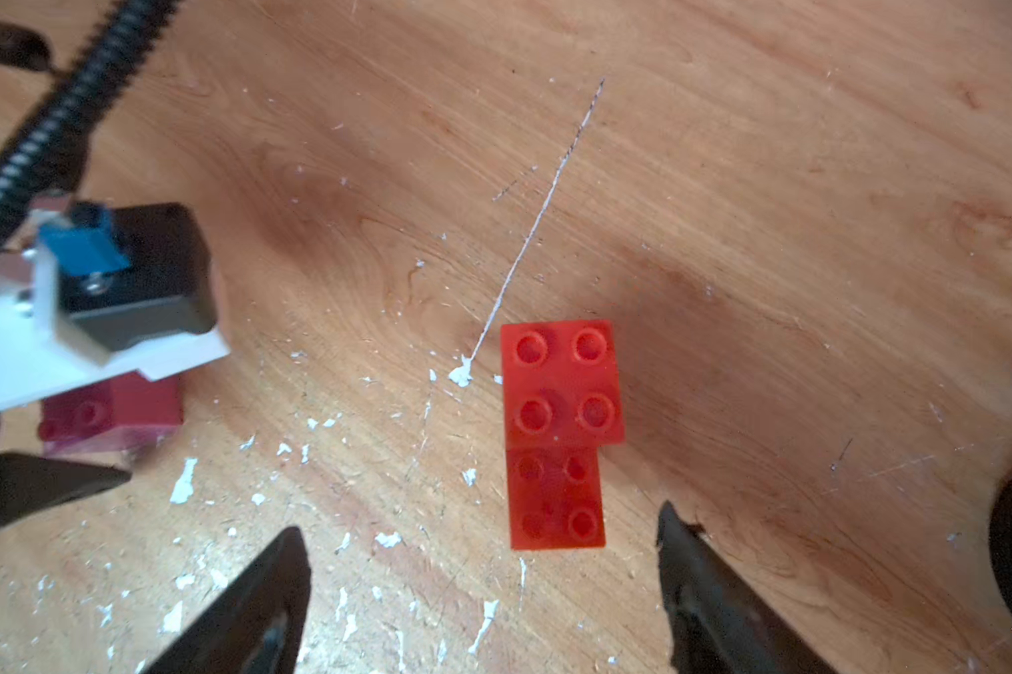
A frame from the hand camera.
Prompt: gripper aperture needed for the red lego tower @ (562, 401) in cm?
Response: Approximately 3.2 cm.

Prompt: Work out how far the red lego tower @ (562, 401) is from the camera's viewpoint. [cm]
Response: Approximately 12.2 cm.

Prompt: How far does the red lego brick @ (121, 412) sit from the red lego tower @ (562, 401) in cm?
Response: Approximately 19.0 cm.

Prompt: Where along the depth axis is the red lego brick @ (121, 412), counting from the camera in cm?
Response: Approximately 19.1 cm.

